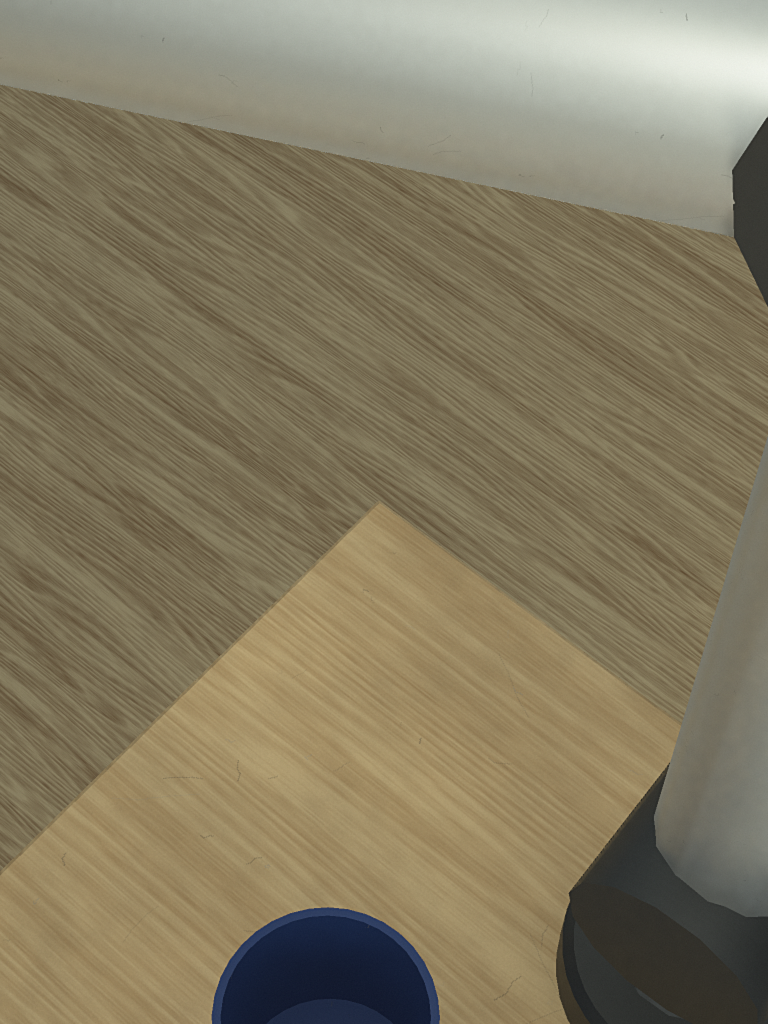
Operator: Which of the two, the surface at [385, 519] or the surface at [629, 859], is further from the camera?
Robot: the surface at [385, 519]
Operator: which one is more distant the surface at [640, 177] or the surface at [259, 215]
Robot: the surface at [259, 215]
Operator: Need depth of the surface at [644, 830] from the camera.
Robot: 66 cm
Operator: Is the surface at [174, 643] less than 400 cm out from the lens?
Robot: yes
